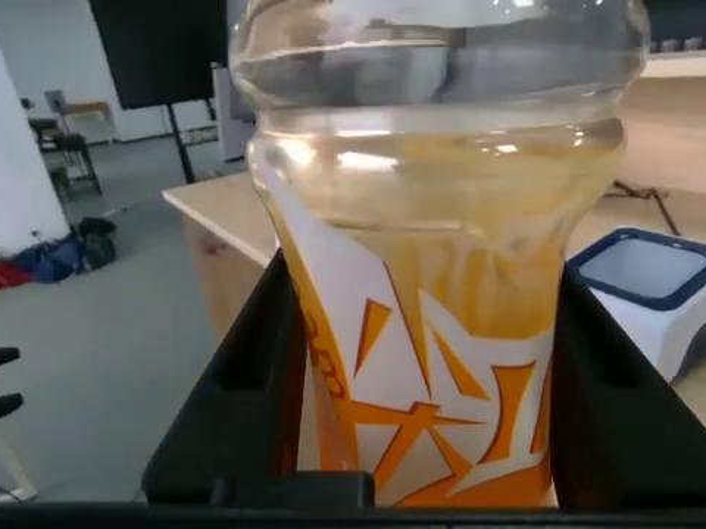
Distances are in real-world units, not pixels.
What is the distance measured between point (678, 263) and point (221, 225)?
0.651m

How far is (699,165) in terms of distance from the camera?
60.6 cm

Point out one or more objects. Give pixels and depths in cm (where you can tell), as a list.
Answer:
- bottle [440,294]
- scanner [644,288]: 29.3 cm

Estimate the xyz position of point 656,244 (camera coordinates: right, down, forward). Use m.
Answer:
(0.218, -0.014, 0.333)

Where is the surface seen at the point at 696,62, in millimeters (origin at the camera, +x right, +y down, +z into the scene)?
(373, -220, 501)

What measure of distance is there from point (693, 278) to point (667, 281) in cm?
1.7

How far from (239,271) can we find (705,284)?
38.10 inches

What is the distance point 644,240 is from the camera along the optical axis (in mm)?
340

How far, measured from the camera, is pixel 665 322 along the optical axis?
271 millimetres

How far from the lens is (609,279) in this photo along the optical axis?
31.3 centimetres

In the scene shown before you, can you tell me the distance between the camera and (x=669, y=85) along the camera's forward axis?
1.969 ft

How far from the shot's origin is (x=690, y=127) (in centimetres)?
59.9

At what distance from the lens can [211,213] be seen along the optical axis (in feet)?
2.869

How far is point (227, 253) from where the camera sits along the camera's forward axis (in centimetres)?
111.0
